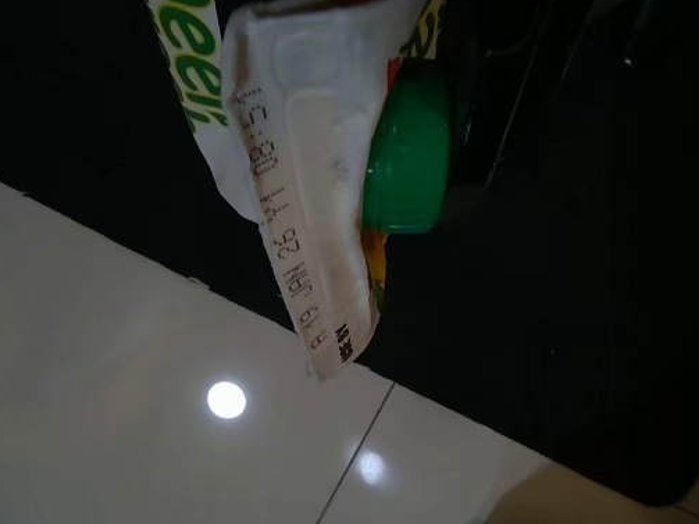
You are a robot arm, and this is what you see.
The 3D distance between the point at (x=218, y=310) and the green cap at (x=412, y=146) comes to 644 millimeters.
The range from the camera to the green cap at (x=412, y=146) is 75 millimeters.
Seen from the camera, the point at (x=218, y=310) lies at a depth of 690 millimeters.
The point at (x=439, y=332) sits 722 millimeters from the camera.
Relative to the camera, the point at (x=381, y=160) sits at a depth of 75 millimeters.
